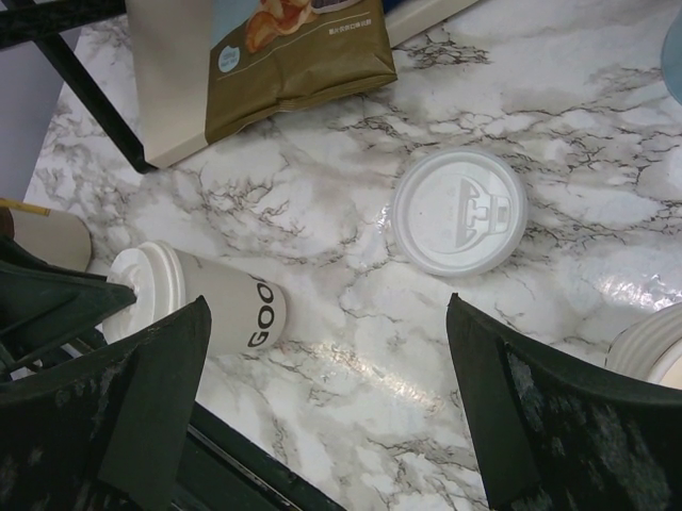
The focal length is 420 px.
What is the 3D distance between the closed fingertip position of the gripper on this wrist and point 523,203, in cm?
18.5

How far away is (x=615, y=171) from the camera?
0.932 feet

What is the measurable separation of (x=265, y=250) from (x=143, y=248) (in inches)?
4.91

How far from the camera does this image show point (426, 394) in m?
0.320

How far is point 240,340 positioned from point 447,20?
31.3 cm

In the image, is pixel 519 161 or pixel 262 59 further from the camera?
pixel 262 59

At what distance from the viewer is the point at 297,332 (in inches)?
14.67

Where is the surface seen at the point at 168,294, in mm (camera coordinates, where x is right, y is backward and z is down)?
(-115, -275, 24)

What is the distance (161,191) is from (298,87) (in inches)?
8.68

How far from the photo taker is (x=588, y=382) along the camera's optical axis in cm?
7.7

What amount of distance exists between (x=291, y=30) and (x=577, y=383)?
0.349 meters

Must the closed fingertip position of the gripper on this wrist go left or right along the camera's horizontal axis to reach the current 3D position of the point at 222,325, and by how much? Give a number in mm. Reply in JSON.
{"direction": "left", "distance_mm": 83}

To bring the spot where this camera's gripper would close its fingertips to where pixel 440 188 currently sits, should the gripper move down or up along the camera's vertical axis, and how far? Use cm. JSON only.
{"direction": "up", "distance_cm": 7.1}

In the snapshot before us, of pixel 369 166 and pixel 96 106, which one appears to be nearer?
pixel 369 166

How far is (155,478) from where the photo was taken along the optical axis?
0.107m

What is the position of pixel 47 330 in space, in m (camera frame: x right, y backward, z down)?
(-0.189, -0.264, 0.046)

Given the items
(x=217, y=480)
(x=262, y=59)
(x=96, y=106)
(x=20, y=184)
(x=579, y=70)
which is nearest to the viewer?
(x=579, y=70)

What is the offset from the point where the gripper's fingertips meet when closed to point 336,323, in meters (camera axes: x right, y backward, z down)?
(0.000, -0.210, 0.036)

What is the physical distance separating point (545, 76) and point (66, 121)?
0.579 metres

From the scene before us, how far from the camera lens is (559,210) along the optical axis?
296mm

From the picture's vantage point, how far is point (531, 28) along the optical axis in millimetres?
318

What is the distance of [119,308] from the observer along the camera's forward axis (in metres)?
0.273

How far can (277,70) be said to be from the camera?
13.60 inches

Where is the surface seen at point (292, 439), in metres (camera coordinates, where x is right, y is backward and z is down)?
(-0.045, -0.364, 0.158)

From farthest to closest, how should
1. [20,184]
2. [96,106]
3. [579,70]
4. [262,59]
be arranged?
1. [20,184]
2. [96,106]
3. [262,59]
4. [579,70]

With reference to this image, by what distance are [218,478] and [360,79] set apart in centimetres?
37.6

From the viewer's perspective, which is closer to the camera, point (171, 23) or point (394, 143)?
point (394, 143)
